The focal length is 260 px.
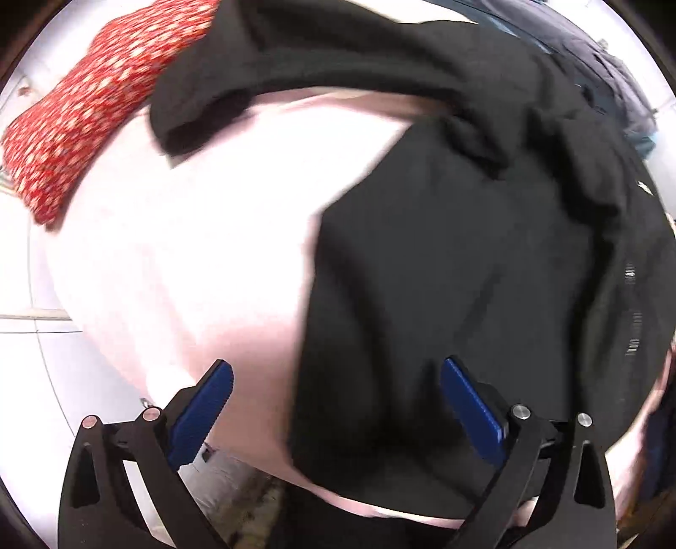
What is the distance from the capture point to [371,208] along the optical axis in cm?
14.9

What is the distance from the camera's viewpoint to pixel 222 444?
144 mm

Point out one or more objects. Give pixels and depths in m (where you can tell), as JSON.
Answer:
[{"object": "pink bed", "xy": [190, 262], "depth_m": 0.178}, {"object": "black garment", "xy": [456, 262]}, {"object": "red spotted cloth", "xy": [85, 118]}]

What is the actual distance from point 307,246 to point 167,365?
148 mm

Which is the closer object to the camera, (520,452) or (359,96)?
(520,452)

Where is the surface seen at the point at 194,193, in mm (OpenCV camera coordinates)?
(-119, -74, 185)

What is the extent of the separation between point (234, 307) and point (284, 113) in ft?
0.563

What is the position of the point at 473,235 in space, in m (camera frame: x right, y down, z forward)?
(0.085, -0.029, 0.145)

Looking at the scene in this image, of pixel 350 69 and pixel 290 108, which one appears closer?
pixel 350 69

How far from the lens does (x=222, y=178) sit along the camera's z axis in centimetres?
18.6

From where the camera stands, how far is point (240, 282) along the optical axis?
177 millimetres

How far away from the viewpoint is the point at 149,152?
0.190 m

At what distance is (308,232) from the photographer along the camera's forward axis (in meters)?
0.181

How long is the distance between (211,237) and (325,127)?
130 mm

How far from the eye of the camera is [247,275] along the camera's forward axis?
177mm

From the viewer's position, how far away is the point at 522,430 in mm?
52

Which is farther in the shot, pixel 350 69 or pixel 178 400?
pixel 350 69

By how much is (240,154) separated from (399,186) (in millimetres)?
134
